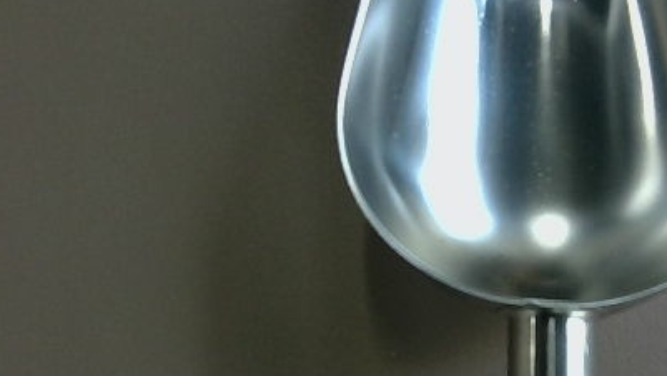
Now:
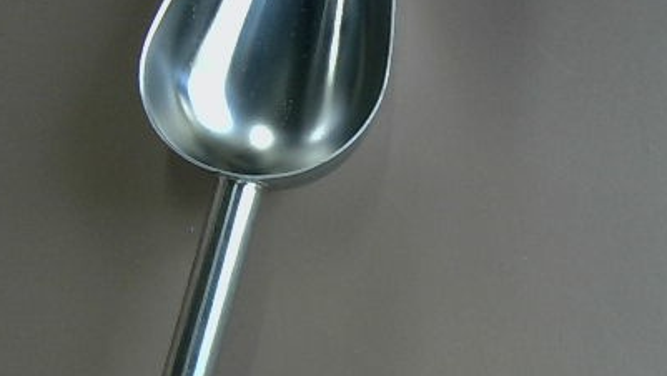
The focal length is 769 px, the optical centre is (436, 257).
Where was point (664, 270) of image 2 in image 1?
out of view
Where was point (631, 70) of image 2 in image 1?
out of view
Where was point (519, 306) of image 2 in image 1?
out of view
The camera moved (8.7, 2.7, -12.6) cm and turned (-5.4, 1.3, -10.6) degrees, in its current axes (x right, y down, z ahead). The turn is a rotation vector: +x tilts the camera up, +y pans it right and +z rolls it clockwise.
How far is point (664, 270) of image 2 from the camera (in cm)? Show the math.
Match in image 1: out of view, so can't triangulate
Depth: about 32.1 cm
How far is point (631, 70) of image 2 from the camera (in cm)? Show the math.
Match in image 1: out of view, so can't triangulate
Depth: about 32.5 cm
